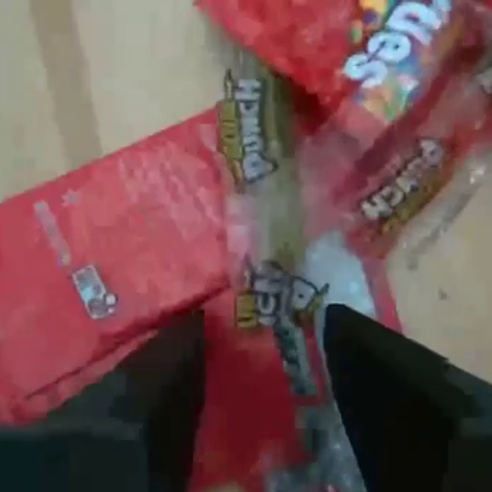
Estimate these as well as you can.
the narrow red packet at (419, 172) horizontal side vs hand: Right.
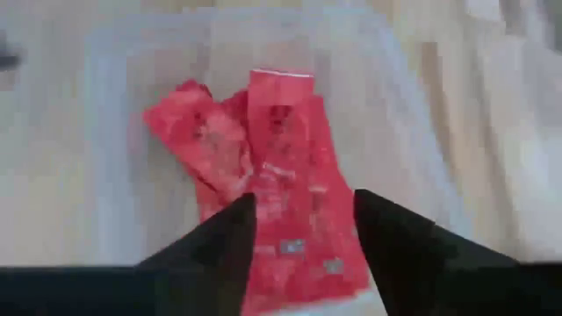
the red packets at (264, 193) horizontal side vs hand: Left.
